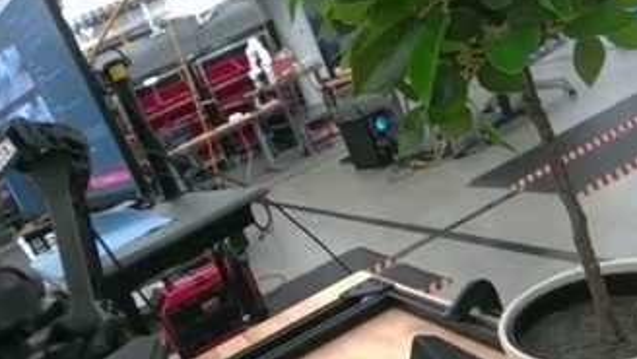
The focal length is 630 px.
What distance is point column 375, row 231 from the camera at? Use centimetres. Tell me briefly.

The distance between the lens and point column 375, row 231 is 433.8 centimetres.

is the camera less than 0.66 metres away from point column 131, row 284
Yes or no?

no

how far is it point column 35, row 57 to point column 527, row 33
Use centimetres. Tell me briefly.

The distance separating point column 35, row 57 and point column 527, row 33 is roughly 102.4 centimetres.

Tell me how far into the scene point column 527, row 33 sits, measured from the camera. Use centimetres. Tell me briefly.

Relative to the camera, point column 527, row 33 sits at a depth of 33.6 centimetres.

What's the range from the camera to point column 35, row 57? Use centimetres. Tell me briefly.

In camera coordinates, point column 35, row 57 has a depth of 113.1 centimetres.

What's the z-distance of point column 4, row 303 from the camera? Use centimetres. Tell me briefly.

The camera is separated from point column 4, row 303 by 51.0 centimetres.

